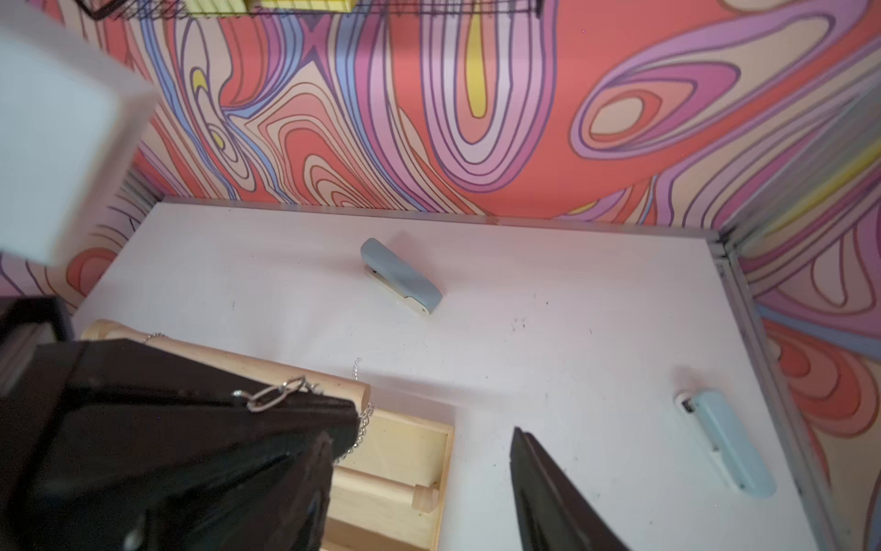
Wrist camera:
Query: Do I correct left or right to get aligned with the small pale-blue stapler near [724, 439]? Answer in a sentence.
Result: In this image, the small pale-blue stapler near [724, 439] sits on the gripper's right.
Query: For alignment with the grey-blue stapler near [400, 277], is a left correction of the hand required? (Y/N)
Result: Y
Query: What distance along the pointing axis separates the jaws from the small pale-blue stapler near [724, 439]? Answer in a sentence.
Result: Only counting the approach direction, the small pale-blue stapler near [724, 439] is forward of the fingertip plane by 6.9 inches.
Query: How far forward until the jaws are level with the grey-blue stapler near [400, 277]? Answer in a sentence.
Result: The forward distance from the fingertips along the tool axis to the grey-blue stapler near [400, 277] is 14.5 inches.
